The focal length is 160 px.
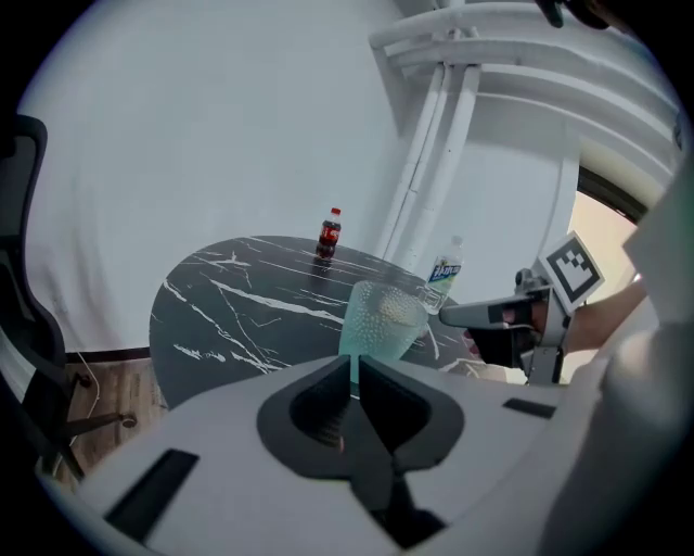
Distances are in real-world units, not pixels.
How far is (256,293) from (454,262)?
0.408 metres

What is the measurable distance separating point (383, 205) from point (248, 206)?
882 millimetres

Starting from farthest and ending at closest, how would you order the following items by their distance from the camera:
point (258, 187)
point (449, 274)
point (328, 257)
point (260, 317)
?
1. point (258, 187)
2. point (328, 257)
3. point (449, 274)
4. point (260, 317)

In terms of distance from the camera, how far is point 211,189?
0.492 metres

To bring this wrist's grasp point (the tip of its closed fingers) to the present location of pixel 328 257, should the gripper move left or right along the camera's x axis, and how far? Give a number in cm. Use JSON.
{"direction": "left", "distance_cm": 7.4}

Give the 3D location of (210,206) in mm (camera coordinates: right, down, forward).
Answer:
(-556, -282, 520)

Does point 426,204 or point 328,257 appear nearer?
point 328,257

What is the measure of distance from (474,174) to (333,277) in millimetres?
931

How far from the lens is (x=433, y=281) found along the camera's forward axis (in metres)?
0.363

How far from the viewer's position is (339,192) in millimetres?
881

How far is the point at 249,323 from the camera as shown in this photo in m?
0.193

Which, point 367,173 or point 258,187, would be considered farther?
point 367,173

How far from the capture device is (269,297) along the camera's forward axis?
0.258 m

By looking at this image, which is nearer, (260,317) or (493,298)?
(260,317)

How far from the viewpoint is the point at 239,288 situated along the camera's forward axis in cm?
24.9

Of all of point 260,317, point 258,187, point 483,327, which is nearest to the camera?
point 483,327

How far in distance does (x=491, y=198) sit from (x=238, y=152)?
1182 mm

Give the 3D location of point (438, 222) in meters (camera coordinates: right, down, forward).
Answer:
(0.510, -0.305, 0.826)

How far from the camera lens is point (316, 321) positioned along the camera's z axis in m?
0.240

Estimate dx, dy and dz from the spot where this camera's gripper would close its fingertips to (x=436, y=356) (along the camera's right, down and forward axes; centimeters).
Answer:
(13.9, 8.0, 12.6)

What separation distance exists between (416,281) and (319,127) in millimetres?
849

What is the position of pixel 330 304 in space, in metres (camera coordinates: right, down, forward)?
(-0.032, 0.052, 0.295)

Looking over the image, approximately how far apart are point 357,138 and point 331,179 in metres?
0.303

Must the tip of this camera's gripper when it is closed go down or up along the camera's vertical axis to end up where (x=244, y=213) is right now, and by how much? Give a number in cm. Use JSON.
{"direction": "up", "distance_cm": 33.0}

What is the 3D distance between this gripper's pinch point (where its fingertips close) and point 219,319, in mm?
187

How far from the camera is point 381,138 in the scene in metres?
0.856

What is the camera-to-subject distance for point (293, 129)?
56.7cm
